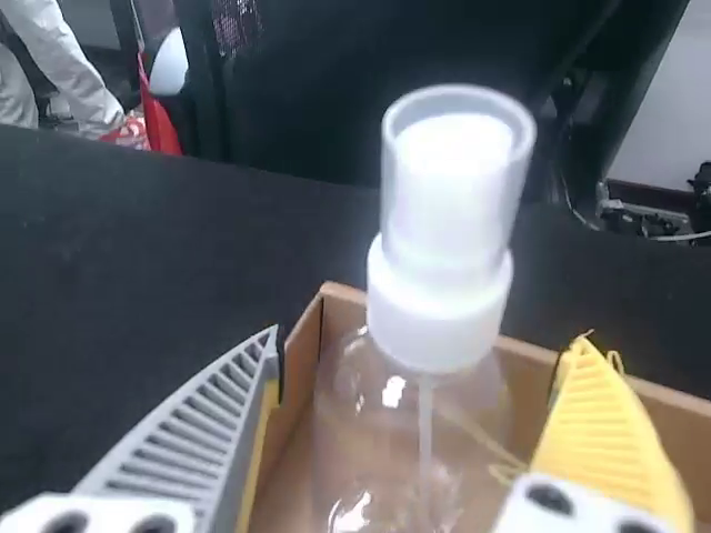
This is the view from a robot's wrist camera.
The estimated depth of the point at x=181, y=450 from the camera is 88 mm.
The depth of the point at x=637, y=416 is 94 mm.
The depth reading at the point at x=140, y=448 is 86 mm.
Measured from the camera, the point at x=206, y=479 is 82 mm away.
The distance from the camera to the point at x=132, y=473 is 82 mm.
